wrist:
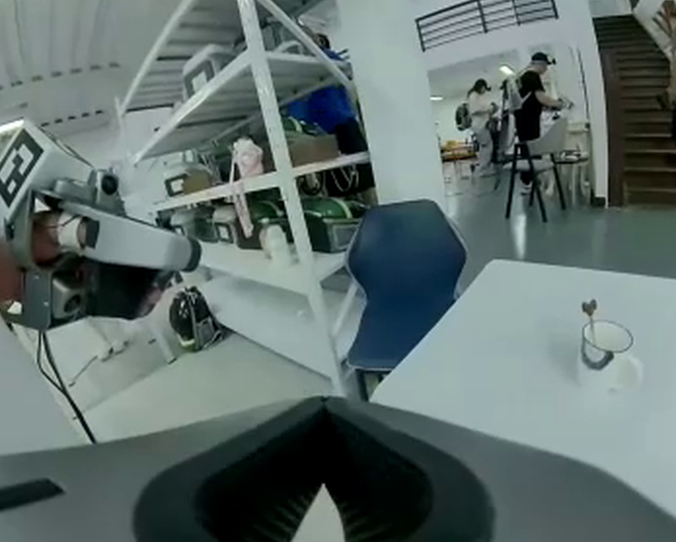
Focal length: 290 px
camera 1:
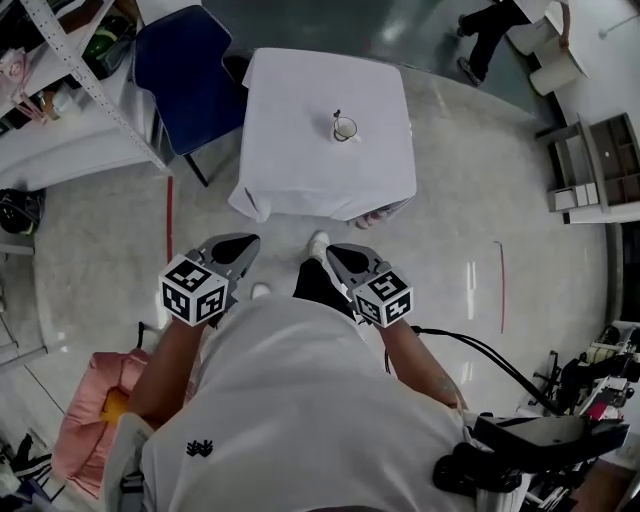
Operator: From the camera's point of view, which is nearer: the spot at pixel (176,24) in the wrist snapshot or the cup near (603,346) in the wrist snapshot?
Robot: The cup near (603,346) in the wrist snapshot.
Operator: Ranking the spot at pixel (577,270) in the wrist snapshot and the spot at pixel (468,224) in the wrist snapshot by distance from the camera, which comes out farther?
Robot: The spot at pixel (468,224) in the wrist snapshot.
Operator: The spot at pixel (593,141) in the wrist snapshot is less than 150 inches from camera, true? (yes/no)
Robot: Yes.
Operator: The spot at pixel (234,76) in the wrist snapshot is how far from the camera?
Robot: 37 inches.
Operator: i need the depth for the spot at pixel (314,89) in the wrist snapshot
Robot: 57 inches.
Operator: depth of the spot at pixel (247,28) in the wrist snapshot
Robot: 31 inches.
